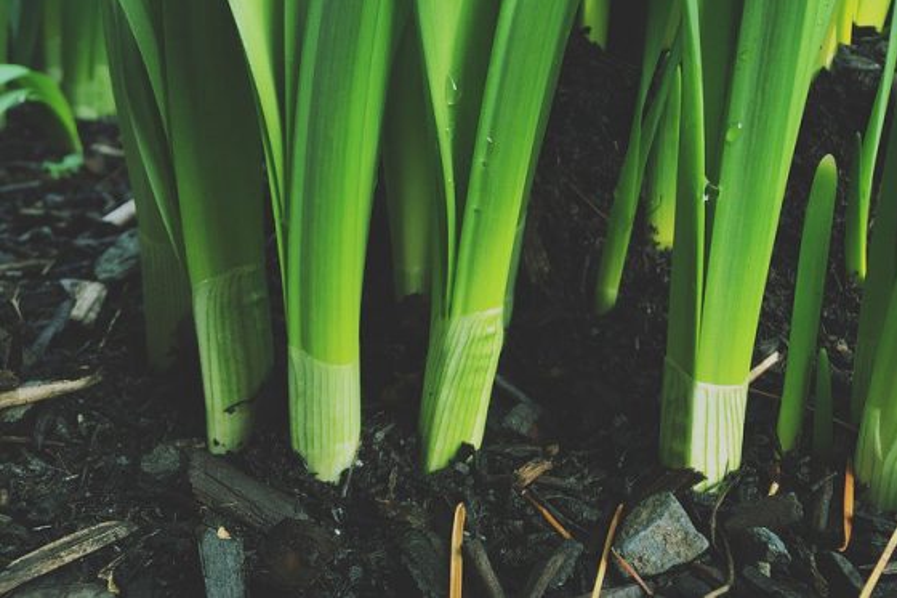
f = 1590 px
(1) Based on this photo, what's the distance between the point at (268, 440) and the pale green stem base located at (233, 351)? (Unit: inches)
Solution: Around 0.9in, point to point.
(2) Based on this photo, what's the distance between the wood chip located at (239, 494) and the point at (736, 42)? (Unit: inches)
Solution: Around 6.3in, point to point.
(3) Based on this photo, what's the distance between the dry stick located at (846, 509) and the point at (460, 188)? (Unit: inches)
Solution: Around 4.8in, point to point.
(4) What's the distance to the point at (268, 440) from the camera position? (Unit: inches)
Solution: 15.7in.
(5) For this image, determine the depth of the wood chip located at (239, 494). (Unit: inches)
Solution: Close to 15.1in.
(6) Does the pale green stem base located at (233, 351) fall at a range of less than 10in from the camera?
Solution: no
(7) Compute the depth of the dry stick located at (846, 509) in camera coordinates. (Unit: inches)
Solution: The dry stick located at (846, 509) sits about 15.1in away.
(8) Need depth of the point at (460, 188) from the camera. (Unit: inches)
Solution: Approximately 14.6in.
